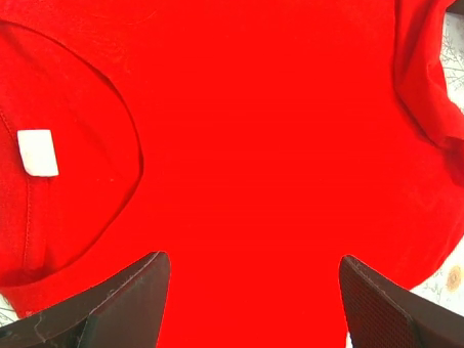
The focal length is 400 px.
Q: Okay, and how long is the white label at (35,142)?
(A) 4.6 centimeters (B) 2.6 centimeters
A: (B)
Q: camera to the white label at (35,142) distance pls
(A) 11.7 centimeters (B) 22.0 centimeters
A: (B)
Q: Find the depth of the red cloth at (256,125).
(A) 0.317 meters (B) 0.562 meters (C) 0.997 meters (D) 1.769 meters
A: (A)
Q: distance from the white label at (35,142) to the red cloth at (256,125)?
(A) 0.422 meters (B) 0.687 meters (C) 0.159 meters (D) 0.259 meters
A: (C)
